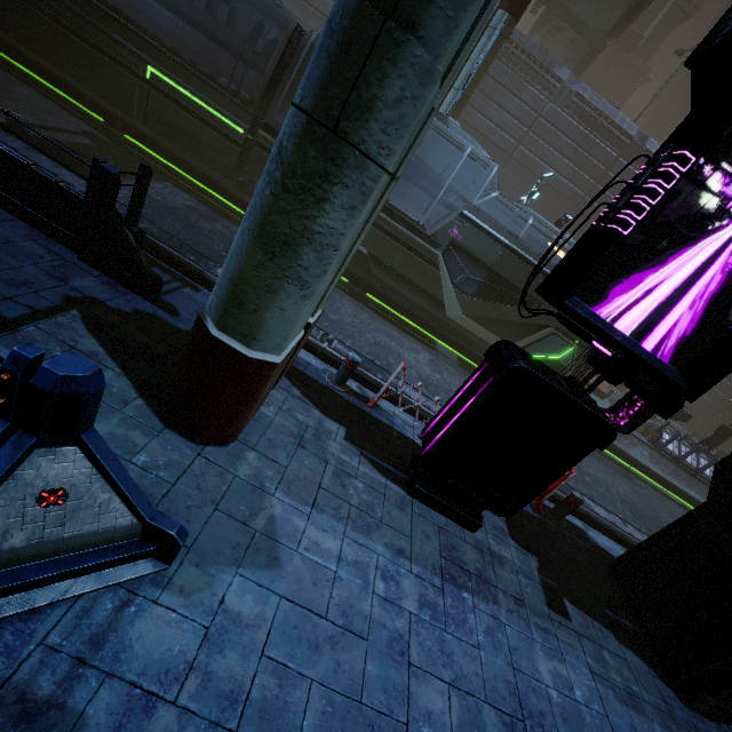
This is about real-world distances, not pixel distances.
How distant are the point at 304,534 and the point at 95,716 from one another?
180 cm

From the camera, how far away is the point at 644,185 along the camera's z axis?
324cm

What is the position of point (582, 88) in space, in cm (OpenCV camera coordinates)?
(1418, -1815, 2395)

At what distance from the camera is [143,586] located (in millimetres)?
2529

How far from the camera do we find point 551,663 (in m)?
3.97

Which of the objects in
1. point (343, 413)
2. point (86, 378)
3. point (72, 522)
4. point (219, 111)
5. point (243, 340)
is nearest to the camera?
point (86, 378)

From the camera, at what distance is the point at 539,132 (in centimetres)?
2458

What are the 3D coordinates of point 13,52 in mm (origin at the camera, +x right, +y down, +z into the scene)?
(-11727, -10434, 12164)

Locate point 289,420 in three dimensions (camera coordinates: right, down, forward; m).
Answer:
(-0.97, 0.69, 4.68)

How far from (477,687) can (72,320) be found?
5437mm

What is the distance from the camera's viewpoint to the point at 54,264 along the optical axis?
177 inches

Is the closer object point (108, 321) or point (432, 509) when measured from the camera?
point (108, 321)

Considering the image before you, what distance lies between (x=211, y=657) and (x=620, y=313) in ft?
14.9

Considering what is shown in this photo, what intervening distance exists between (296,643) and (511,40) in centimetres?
3211

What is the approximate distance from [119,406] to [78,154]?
10480 millimetres

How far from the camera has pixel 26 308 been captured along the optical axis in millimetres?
3783

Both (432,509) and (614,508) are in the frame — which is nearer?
(432,509)

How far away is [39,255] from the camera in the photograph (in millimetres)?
4484

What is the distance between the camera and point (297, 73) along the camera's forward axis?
12.1 m

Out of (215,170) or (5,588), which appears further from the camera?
(215,170)

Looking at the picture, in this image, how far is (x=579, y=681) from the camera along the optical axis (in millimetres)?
3992

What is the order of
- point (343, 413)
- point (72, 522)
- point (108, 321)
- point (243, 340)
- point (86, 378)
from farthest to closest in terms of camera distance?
1. point (343, 413)
2. point (108, 321)
3. point (243, 340)
4. point (72, 522)
5. point (86, 378)

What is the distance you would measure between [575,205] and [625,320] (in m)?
27.9
